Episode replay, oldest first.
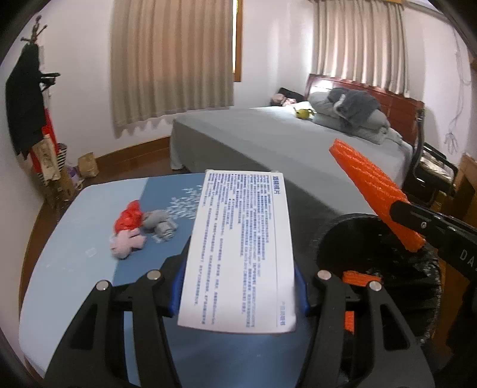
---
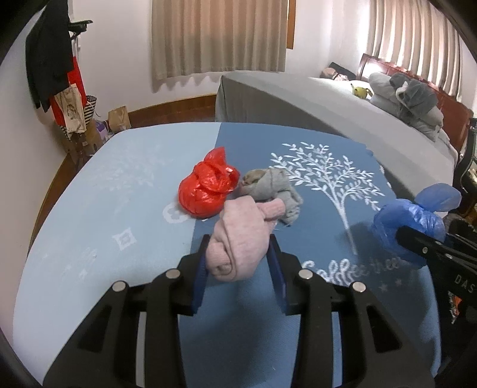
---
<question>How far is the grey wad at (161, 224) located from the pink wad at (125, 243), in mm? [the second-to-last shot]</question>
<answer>80</answer>
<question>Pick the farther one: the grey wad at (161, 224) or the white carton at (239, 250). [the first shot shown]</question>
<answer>grey wad</answer>
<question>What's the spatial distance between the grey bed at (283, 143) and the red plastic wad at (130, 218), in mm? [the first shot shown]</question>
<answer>810</answer>
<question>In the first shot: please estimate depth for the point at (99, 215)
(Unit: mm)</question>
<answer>359</answer>
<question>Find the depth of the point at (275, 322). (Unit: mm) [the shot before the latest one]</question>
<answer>67</answer>
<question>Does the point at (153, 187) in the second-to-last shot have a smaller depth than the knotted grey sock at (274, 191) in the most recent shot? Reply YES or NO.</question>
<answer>NO</answer>
